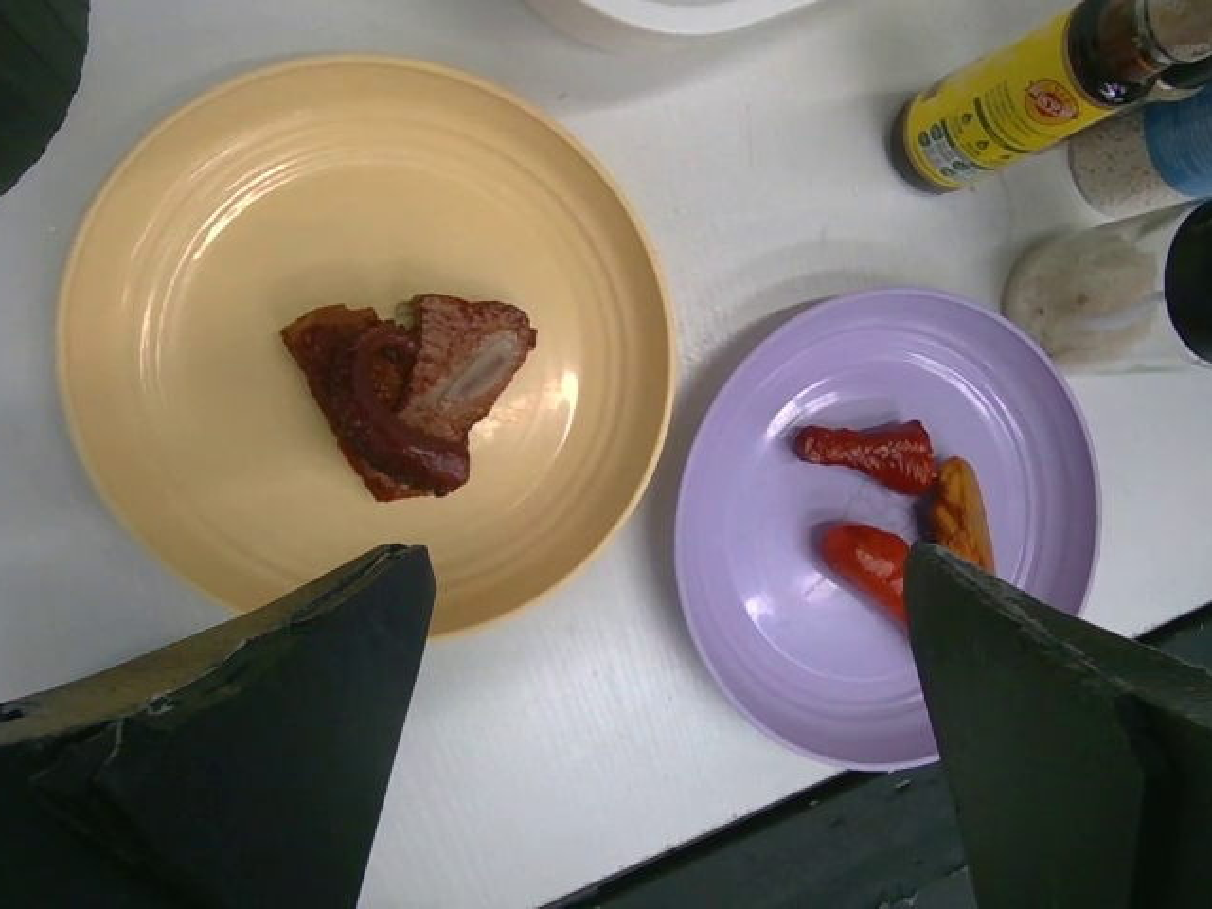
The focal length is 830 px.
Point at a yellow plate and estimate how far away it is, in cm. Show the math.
Position in the image: (356, 180)
Edges: (59, 302), (673, 378)
Apparent size = √((673 - 59)² + (378 - 302)²) = 619 px
Physical size ≈ 20.0 cm
Depth = focal length × physical size / apparent size = 830 × 20.0 / 619 = 26.8 cm
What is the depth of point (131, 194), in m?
0.256
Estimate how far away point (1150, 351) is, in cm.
31.3
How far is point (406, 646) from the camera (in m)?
0.137
